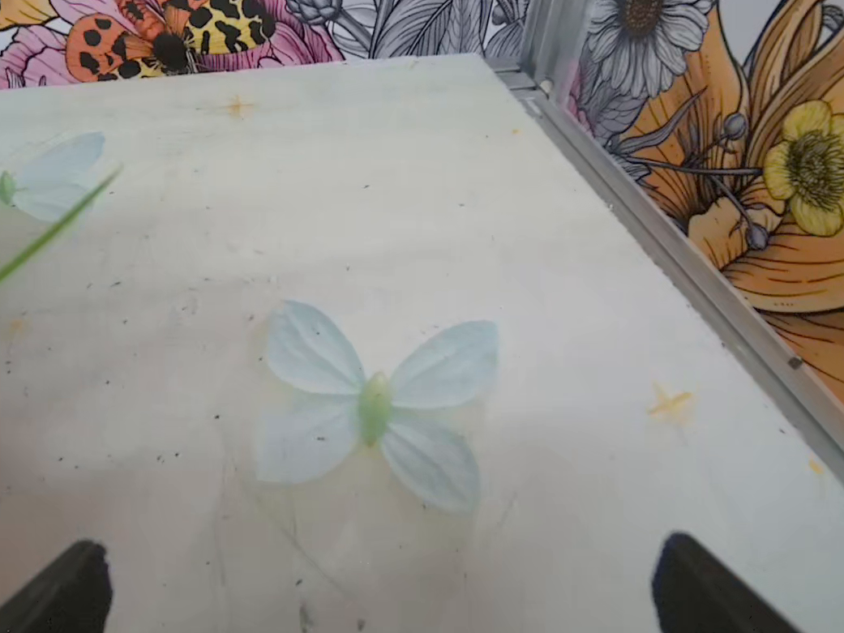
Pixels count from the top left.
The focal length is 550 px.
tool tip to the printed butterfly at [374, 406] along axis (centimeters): 11.0
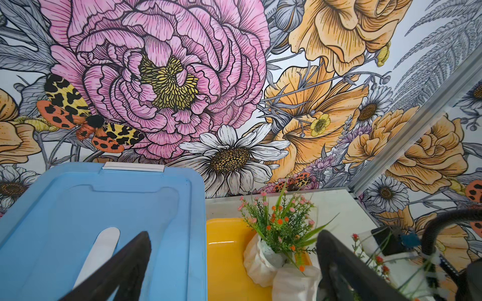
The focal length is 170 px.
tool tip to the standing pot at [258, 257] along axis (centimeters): 14.9
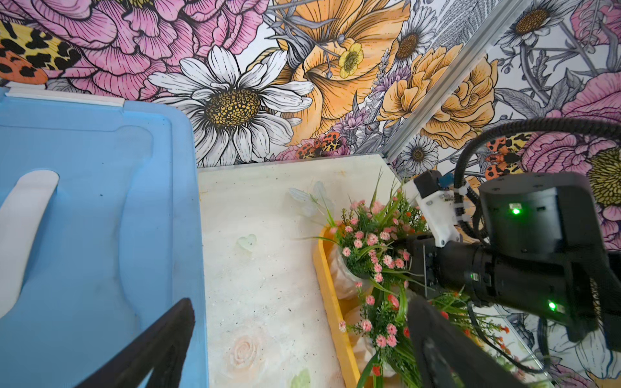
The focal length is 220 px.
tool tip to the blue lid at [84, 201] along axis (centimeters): 10.2
